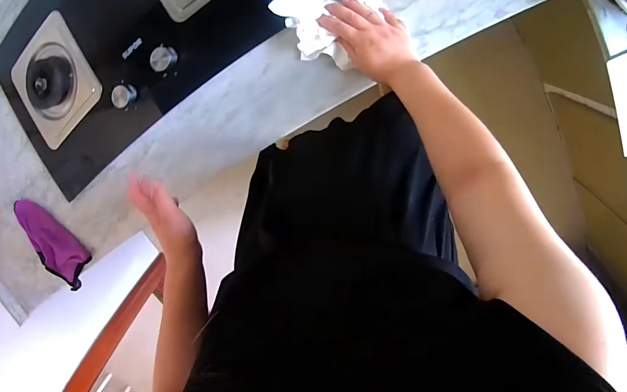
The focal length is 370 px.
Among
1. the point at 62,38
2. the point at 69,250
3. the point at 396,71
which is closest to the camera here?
the point at 396,71

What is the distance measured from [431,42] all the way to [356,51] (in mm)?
123

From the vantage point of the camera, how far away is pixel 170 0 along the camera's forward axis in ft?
1.685

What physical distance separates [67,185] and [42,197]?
4.093ft

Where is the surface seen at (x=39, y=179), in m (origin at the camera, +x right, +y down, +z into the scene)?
(-0.655, -0.045, 0.707)

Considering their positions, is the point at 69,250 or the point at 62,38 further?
the point at 69,250

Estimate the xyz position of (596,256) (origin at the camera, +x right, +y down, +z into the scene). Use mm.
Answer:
(1338, 274, 1355)

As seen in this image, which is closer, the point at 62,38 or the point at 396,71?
the point at 396,71

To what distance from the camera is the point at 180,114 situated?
613mm

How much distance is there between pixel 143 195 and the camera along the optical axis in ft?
1.541

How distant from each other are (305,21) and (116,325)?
1339 millimetres

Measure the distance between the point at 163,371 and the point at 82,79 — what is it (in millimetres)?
540

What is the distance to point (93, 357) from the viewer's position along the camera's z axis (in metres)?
1.156

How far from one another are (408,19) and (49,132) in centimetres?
74.1

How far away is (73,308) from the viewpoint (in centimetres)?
166.2

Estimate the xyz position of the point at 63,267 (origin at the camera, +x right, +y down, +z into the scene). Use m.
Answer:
(-0.640, 0.176, 0.776)

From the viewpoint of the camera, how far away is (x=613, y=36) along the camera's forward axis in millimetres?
451

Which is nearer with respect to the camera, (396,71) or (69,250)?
(396,71)

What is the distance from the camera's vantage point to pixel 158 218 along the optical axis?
17.46 inches

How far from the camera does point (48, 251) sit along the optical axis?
29.77 inches

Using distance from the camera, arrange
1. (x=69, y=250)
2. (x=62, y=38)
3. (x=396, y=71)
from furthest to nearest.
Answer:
(x=69, y=250) > (x=62, y=38) > (x=396, y=71)

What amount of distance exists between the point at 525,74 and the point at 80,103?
59.09 inches

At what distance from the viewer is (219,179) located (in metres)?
1.461
